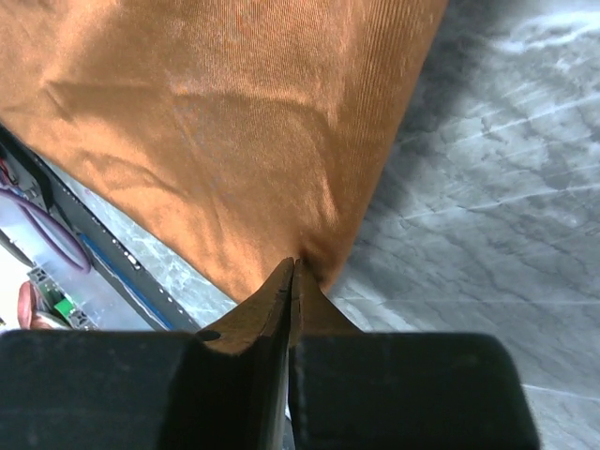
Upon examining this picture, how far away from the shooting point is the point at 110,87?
172 millimetres

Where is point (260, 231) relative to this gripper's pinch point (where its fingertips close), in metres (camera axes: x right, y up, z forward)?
(-0.016, 0.015, 0.016)

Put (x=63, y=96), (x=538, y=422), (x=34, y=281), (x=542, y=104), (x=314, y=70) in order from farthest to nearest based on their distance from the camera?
(x=34, y=281) > (x=63, y=96) > (x=538, y=422) > (x=314, y=70) > (x=542, y=104)

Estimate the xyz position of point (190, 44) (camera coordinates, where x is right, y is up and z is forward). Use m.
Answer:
(-0.040, 0.062, 0.127)

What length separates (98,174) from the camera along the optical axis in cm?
22.1

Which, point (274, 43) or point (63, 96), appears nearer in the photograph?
point (274, 43)

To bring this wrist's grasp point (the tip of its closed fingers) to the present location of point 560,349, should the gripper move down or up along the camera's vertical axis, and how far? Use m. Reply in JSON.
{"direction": "down", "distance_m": 0.020}

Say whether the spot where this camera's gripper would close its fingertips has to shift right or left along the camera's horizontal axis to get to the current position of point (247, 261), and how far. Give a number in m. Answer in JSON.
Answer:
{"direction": "left", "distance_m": 0.024}

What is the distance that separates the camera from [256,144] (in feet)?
0.445

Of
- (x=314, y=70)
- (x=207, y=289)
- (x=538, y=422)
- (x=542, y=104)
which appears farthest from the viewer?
(x=207, y=289)

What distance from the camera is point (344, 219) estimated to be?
0.417 feet

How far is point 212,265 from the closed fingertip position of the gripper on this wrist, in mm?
71

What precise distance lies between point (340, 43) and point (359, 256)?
0.251 ft

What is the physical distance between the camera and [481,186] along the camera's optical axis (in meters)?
0.097

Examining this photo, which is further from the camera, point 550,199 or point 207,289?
point 207,289

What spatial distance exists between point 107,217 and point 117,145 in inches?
5.11

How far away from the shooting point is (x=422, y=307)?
0.448ft

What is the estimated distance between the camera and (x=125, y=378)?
0.031 meters

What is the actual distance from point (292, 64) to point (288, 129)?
0.85 inches

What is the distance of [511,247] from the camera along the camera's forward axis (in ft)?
0.333

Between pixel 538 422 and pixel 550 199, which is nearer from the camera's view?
pixel 550 199

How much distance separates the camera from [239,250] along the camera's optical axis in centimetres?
18.2

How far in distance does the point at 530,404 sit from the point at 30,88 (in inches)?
11.73

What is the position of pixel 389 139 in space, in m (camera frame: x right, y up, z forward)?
(0.023, 0.023, 0.102)

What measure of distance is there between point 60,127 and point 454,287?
0.774 ft

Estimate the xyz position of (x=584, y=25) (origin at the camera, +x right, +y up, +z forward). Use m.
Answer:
(0.052, 0.037, 0.068)
